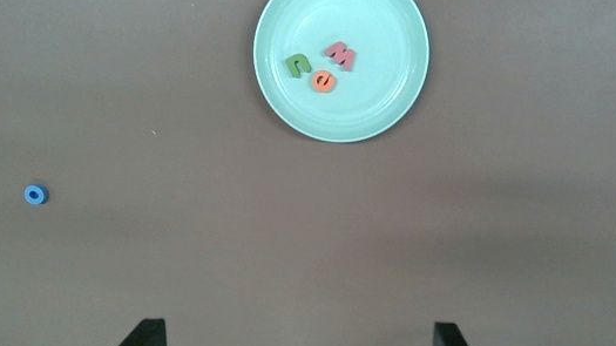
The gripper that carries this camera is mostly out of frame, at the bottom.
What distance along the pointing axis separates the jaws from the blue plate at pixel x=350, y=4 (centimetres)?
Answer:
38.1 cm
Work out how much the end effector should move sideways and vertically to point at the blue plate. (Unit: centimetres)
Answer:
3.3 cm to the right, 20.4 cm up
